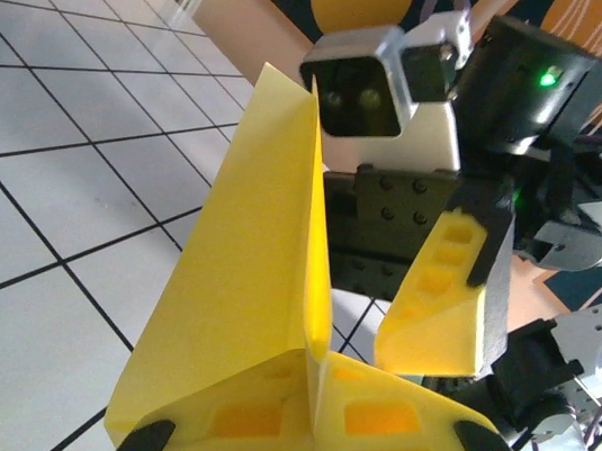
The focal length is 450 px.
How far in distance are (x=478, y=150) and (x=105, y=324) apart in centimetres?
26.0

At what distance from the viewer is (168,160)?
0.47 meters

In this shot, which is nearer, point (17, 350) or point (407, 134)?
point (407, 134)

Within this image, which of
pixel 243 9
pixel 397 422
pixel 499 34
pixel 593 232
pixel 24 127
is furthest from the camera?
pixel 243 9

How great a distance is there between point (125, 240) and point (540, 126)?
0.30 m

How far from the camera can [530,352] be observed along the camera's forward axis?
1.380 feet

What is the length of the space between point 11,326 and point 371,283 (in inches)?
8.32

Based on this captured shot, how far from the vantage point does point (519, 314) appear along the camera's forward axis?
0.74 m

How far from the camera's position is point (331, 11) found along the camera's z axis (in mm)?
738

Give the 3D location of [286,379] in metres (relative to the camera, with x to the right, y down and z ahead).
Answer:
(-0.003, 0.027, 0.078)

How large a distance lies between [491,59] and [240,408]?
8.46 inches

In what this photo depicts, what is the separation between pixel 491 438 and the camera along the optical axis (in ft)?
0.20

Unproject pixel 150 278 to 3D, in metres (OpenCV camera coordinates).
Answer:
(-0.119, 0.041, 0.351)

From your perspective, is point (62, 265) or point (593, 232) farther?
point (62, 265)

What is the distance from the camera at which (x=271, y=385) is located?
0.08m

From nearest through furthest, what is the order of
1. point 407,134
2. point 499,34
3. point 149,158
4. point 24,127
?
point 407,134 < point 499,34 < point 24,127 < point 149,158

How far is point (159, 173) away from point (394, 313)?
0.35 m

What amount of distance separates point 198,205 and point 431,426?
408mm

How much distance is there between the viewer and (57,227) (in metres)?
0.32

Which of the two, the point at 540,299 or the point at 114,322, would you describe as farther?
the point at 540,299

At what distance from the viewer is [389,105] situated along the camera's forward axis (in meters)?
0.18

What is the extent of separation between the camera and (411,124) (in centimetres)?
18.9

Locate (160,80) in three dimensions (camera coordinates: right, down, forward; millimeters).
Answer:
(-180, -186, 563)
